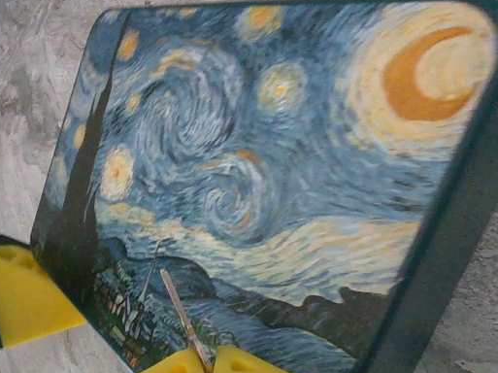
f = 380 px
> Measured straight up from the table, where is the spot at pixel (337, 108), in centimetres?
7.7 centimeters
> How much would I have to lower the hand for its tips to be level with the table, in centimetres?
8.8 centimeters
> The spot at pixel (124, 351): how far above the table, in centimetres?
7.5 centimeters
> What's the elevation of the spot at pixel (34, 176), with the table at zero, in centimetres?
0.0 centimeters
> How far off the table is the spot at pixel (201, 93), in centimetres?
7.7 centimeters
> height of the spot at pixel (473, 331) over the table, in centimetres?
0.0 centimeters
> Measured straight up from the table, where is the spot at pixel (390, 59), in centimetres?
7.7 centimeters
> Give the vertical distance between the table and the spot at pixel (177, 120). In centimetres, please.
7.7 centimeters
